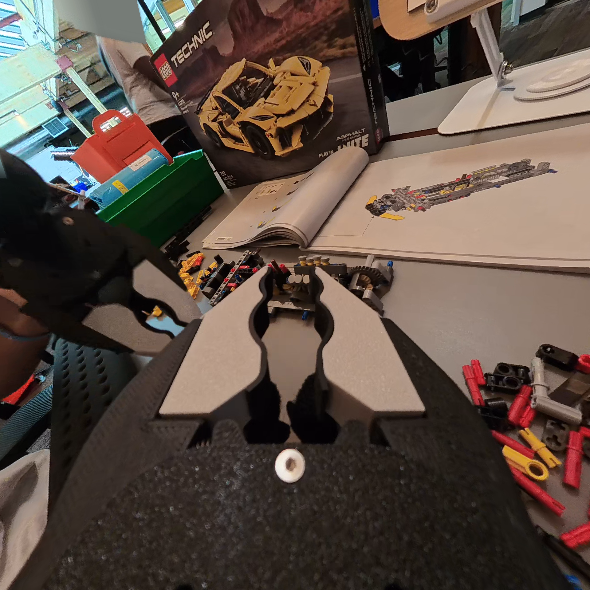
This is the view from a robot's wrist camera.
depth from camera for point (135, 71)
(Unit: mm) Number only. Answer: 1370
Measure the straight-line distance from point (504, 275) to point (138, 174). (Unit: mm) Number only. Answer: 1394
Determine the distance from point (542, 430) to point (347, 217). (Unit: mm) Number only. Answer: 255
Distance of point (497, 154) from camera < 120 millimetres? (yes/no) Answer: No
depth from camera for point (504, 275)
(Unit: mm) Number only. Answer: 182
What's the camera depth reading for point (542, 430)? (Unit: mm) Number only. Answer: 123
